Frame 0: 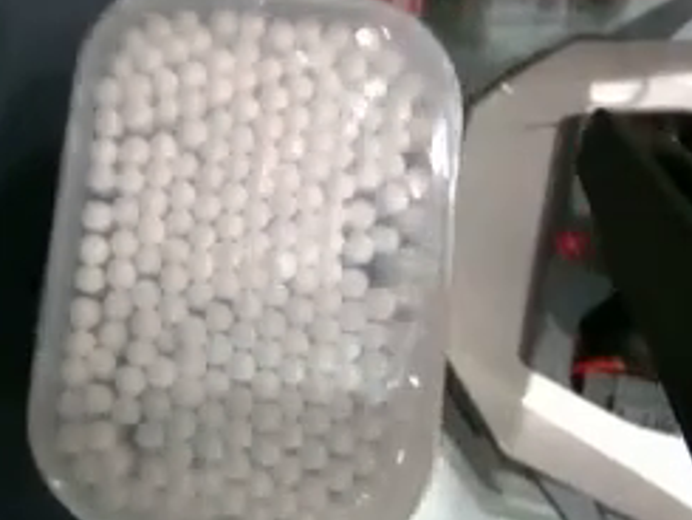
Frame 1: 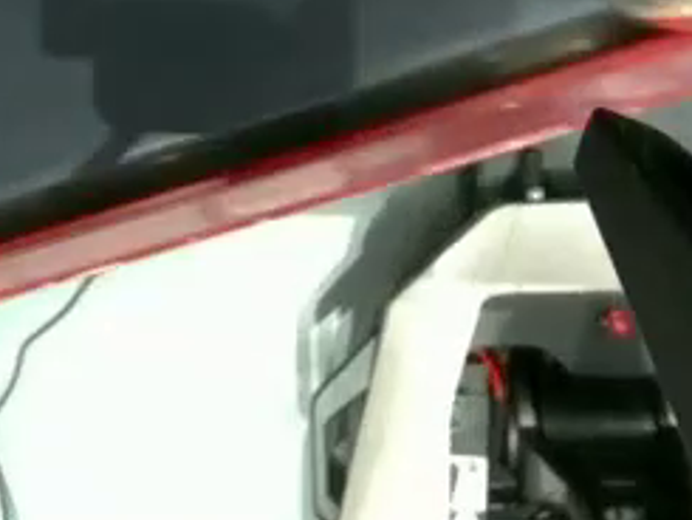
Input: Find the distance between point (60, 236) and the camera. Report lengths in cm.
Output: 22.8
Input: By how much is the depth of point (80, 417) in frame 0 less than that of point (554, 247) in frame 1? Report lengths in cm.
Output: 81.9
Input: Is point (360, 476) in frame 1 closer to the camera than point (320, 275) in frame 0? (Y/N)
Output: N
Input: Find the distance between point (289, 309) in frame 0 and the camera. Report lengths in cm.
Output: 13.6
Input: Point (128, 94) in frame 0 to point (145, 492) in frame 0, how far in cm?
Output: 5.8
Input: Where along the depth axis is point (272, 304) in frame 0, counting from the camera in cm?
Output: 13.6
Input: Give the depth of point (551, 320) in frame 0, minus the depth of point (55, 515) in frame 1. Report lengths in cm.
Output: -27.6
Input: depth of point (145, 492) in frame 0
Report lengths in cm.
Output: 13.3
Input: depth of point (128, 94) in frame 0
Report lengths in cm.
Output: 13.4
